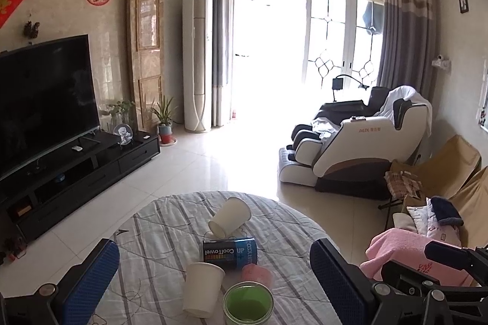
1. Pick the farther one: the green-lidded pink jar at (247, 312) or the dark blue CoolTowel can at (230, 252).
Farther: the dark blue CoolTowel can
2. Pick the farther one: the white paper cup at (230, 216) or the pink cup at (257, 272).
Farther: the white paper cup
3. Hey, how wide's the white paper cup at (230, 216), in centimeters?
About 6.4 cm across.
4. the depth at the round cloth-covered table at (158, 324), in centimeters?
Roughly 33.7 cm from the viewpoint.
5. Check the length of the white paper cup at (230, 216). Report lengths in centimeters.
That's around 10.7 cm.
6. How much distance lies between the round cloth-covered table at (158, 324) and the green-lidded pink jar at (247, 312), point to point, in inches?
About 6.4 in.
